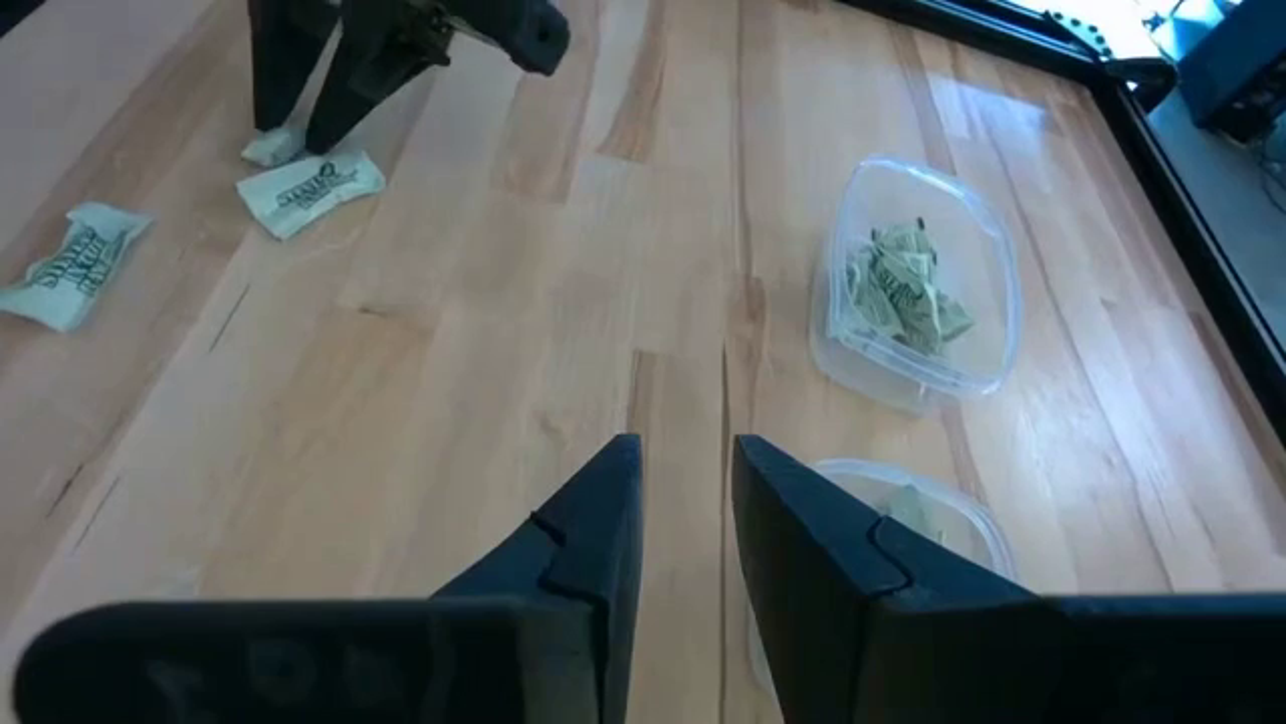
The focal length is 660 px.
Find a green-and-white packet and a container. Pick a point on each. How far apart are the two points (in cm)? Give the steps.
Green-and-white packet: at (302, 190), depth ≈ 29.5 cm
Container: at (899, 192), depth ≈ 36.3 cm
Offset in the image plane ≈ 29.8 cm
Depth offset = 36.3 − 29.5 = 6.8 cm
Total distance = √(offset in the image plane² + depth offset²) = √(29.8² + 6.8²) = 30.6 cm
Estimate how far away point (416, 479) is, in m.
0.243
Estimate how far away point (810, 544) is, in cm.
7.2
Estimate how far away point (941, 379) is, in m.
0.286
